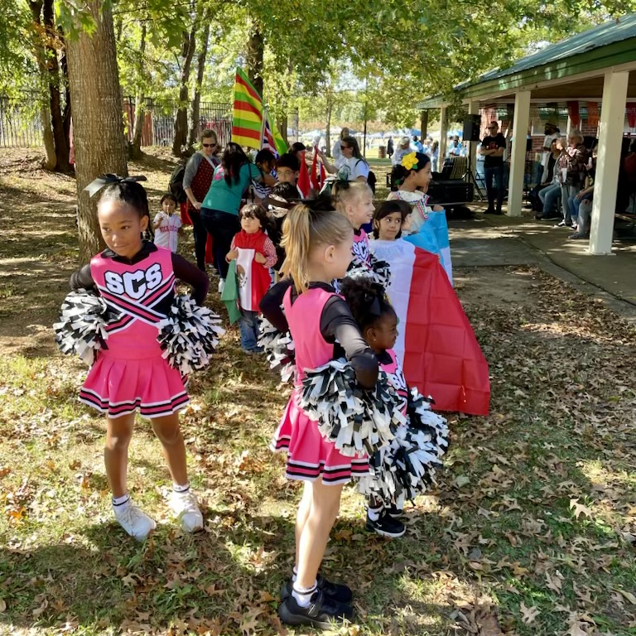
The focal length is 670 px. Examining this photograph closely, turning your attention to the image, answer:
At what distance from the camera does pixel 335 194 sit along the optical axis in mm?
4328

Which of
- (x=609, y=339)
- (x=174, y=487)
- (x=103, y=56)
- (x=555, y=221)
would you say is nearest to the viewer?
(x=174, y=487)

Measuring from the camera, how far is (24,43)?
33.4 ft

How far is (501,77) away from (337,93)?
2641 centimetres

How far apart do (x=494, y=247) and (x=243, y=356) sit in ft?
22.6

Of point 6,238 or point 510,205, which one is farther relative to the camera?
point 510,205

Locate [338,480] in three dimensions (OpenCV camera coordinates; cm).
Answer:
(8, 65, 267)

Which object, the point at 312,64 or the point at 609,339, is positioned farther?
the point at 312,64

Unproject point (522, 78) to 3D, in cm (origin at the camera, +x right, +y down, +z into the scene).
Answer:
(399, -469, 1306)

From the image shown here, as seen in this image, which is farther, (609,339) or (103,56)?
(609,339)

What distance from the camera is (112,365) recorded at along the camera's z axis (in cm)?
328

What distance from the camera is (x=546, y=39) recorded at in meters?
40.9

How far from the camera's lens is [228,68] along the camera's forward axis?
28078 millimetres

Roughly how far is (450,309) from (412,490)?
2.10 m

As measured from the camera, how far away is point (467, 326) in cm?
495

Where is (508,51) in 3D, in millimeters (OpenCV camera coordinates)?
(3862, -5386, 13523)

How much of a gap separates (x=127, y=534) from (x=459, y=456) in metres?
2.15

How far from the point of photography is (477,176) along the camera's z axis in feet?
65.3

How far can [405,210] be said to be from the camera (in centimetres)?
478

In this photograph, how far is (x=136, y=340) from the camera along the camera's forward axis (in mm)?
3246

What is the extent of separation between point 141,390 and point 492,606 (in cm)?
195

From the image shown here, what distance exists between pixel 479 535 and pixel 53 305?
578cm

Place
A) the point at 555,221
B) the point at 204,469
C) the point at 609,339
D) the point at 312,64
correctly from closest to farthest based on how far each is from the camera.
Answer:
the point at 204,469 → the point at 609,339 → the point at 312,64 → the point at 555,221
